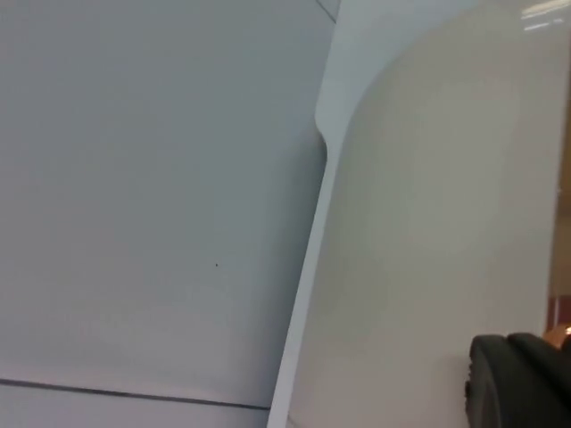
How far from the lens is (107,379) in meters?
0.379

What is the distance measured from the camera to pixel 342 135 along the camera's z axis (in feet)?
1.742

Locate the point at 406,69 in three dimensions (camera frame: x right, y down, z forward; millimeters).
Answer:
(109, -144, 511)

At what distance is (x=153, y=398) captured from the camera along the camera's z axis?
41.3 centimetres

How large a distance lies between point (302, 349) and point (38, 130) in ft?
0.903

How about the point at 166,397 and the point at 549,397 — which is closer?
the point at 549,397

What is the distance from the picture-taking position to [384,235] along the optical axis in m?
0.464

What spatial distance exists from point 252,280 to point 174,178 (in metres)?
0.130

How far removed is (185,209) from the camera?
42.2 cm

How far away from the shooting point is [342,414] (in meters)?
0.428

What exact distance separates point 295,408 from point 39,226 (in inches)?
10.04

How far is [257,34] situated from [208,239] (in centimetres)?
18.7

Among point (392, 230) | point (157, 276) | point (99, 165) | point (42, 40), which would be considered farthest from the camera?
point (392, 230)

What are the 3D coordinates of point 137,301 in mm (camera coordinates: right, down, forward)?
(-108, 56, 392)

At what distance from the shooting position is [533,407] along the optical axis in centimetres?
10.9

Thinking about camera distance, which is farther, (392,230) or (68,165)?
(392,230)

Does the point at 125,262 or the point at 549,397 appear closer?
the point at 549,397

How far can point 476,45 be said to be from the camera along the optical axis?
47.5 centimetres

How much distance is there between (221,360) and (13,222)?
0.215m

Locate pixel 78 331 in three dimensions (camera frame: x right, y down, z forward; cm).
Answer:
(-13.7, 7.0, 36.0)

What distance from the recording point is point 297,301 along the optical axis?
50.5 centimetres

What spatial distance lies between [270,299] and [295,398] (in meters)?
0.095

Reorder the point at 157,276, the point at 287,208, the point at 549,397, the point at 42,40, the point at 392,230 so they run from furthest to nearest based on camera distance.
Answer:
the point at 287,208, the point at 392,230, the point at 157,276, the point at 42,40, the point at 549,397
